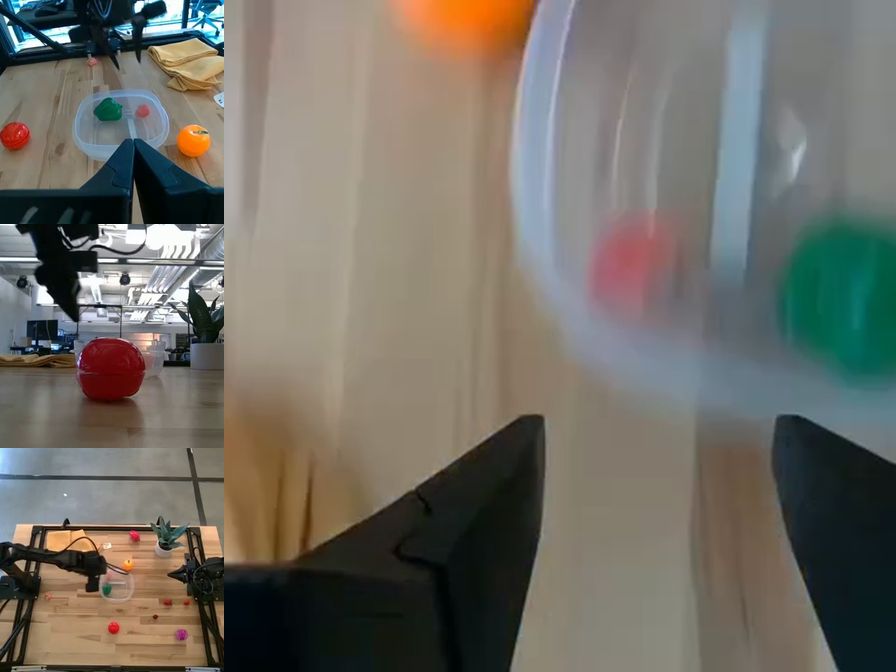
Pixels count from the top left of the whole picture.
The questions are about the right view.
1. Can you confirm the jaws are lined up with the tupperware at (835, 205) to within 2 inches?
No.
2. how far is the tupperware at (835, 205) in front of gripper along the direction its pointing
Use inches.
4.1
